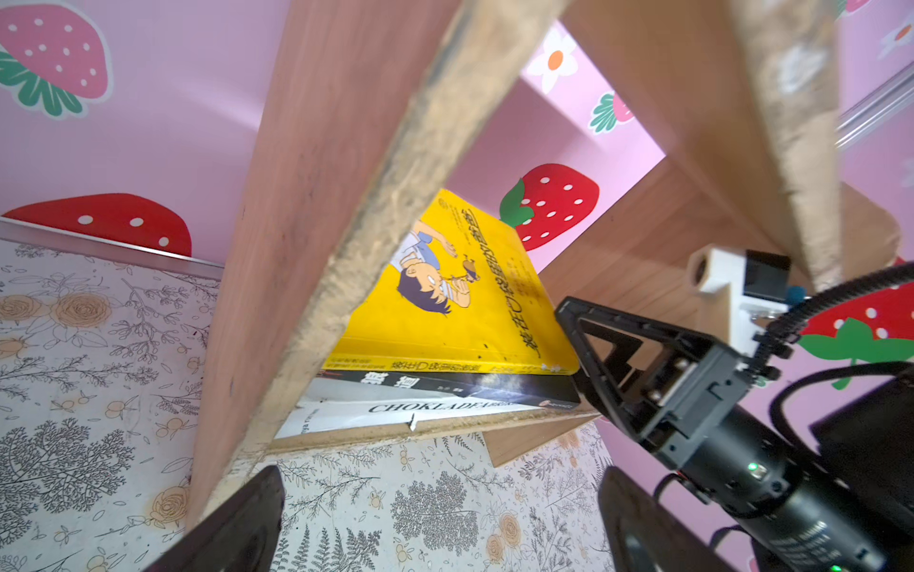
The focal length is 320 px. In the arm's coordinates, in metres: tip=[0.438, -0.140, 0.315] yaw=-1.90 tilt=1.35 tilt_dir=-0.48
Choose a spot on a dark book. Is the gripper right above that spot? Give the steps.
Dark book: at (531, 390)
Going straight down, the gripper lands: below the image
Error right in the image ≈ 0.097 m
Error up in the image ≈ 0.086 m
Image right, in the arm's axes = (cos(yaw), sin(yaw)) = (cos(-1.90), sin(-1.90)) = (-0.323, -0.946)
Image up, in the arm's axes = (-sin(yaw), cos(yaw)) = (0.946, -0.323)
Move = error right × image right + error up × image up = 0.097 × (-0.323, -0.946) + 0.086 × (0.946, -0.323) = (0.050, -0.120) m
Goal = tip + move = (0.438, -0.140) + (0.050, -0.120) = (0.488, -0.260) m
Length of the move = √(0.050² + (-0.120)²) = 0.130 m
Lined up (within 0.02 m)? 0.130 ≥ 0.02, so no
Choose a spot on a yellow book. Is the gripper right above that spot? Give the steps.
Yellow book: at (455, 311)
Going straight down, the gripper lands: below the image
Error right in the image ≈ 0.026 m
Error up in the image ≈ 0.104 m
Image right, in the arm's axes = (cos(yaw), sin(yaw)) = (cos(-1.90), sin(-1.90)) = (-0.323, -0.946)
Image up, in the arm's axes = (-sin(yaw), cos(yaw)) = (0.946, -0.323)
Move = error right × image right + error up × image up = 0.026 × (-0.323, -0.946) + 0.104 × (0.946, -0.323) = (0.090, -0.058) m
Goal = tip + move = (0.438, -0.140) + (0.090, -0.058) = (0.528, -0.198) m
Length of the move = √(0.090² + (-0.058)²) = 0.107 m
Lined up (within 0.02 m)? 0.107 ≥ 0.02, so no
